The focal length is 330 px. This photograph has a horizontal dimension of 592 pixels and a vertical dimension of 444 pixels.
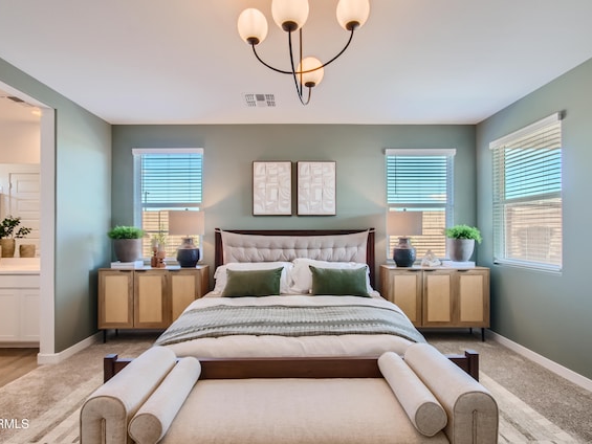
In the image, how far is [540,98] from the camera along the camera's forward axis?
11.0ft

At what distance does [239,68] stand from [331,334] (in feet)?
7.52

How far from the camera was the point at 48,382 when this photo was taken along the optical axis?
2.84 metres

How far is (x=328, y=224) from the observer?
4422 mm

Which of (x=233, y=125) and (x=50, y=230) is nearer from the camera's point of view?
(x=50, y=230)

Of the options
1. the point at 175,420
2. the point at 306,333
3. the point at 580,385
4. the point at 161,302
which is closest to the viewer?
the point at 175,420

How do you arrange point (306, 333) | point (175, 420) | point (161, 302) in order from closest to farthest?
point (175, 420), point (306, 333), point (161, 302)

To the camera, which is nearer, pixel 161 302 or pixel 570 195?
pixel 570 195

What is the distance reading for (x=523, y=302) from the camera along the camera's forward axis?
3596mm

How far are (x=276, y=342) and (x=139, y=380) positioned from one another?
0.83 meters

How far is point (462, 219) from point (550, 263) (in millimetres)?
1285

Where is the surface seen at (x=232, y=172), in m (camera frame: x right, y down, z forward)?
(-0.85, -0.66, 4.41)

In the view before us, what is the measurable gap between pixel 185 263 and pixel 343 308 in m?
2.11

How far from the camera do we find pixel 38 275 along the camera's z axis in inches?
141

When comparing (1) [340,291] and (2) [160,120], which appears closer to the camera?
(1) [340,291]

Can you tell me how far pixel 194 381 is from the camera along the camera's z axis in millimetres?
1780

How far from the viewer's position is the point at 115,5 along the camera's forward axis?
2024 mm

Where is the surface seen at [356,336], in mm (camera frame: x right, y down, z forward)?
(398, 752, 2189)

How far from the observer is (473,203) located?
4.49 metres

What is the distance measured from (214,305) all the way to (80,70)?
2.37 m

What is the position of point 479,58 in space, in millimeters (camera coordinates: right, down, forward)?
(1486, -1330, 2726)

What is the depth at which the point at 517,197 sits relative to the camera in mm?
3741

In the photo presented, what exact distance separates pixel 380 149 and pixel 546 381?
300 centimetres
